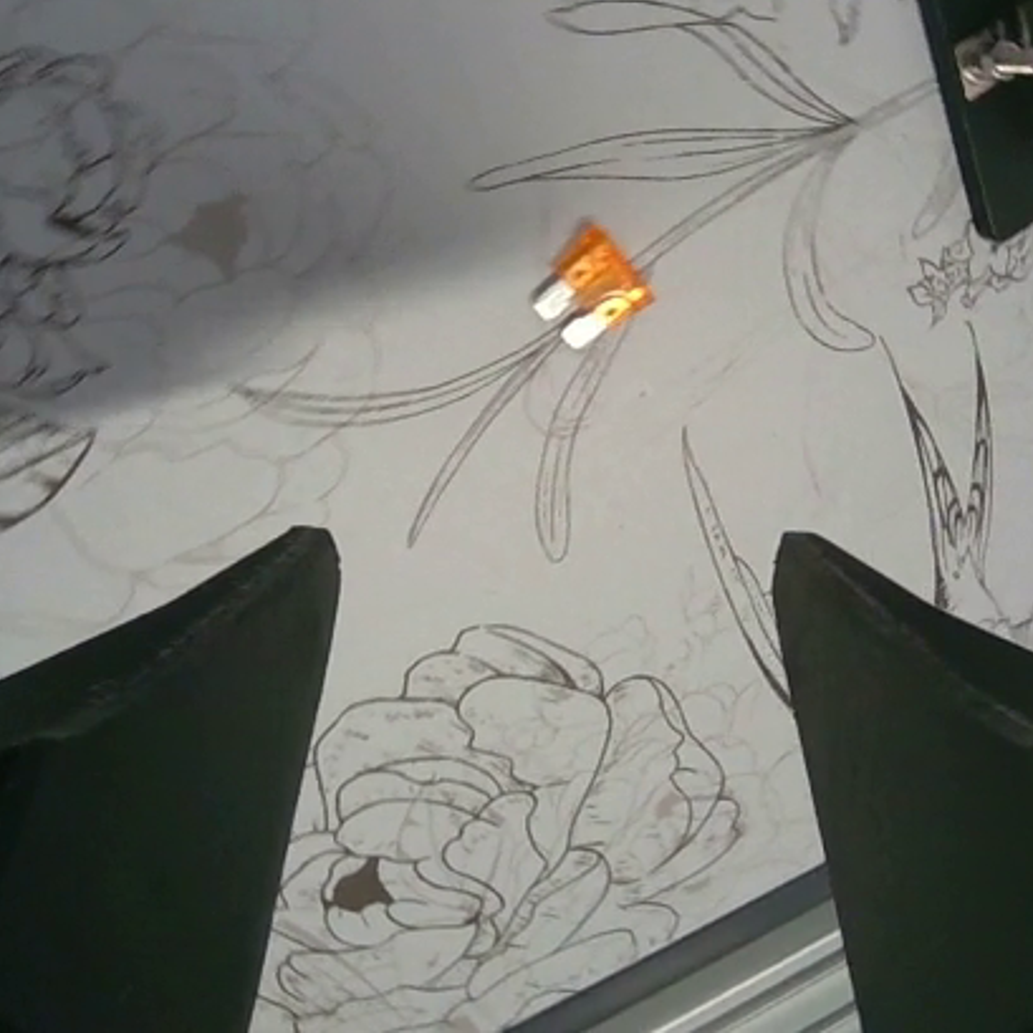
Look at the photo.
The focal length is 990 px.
Determine the physical width of the tiny yellow fuse located at [592, 289].
1.8 centimeters.

What distance is the tiny yellow fuse located at [592, 289] from the camera at?
19.6 centimeters.

